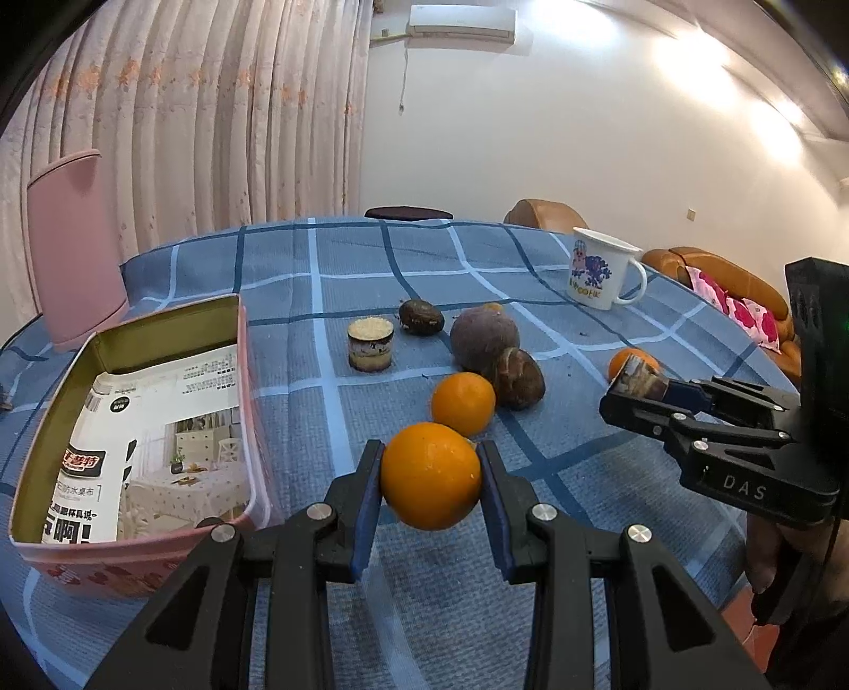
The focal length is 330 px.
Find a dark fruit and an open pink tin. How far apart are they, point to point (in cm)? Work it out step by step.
Dark fruit: at (421, 317), depth ~ 26.9 cm
Open pink tin: at (247, 382), depth ~ 14.2 cm
Difference across the image ~ 9.6 cm
Depth difference = 26.9 - 14.2 = 12.7 cm
Distance = sqrt(difference across the image**2 + depth difference**2) = sqrt(9.6**2 + 12.7**2) = 15.9 cm
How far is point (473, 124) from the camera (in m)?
1.975
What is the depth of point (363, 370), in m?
0.230
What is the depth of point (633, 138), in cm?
169.9
